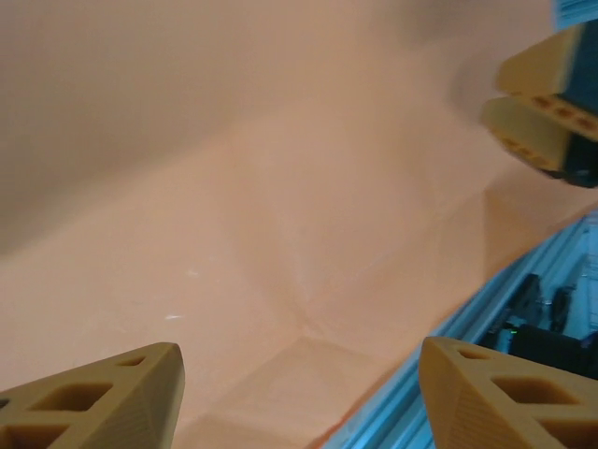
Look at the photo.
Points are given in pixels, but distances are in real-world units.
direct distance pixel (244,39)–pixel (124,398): 15.8 centimetres
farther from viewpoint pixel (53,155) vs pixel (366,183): pixel (366,183)
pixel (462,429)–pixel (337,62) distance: 19.1 centimetres
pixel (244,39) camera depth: 17.1 centimetres
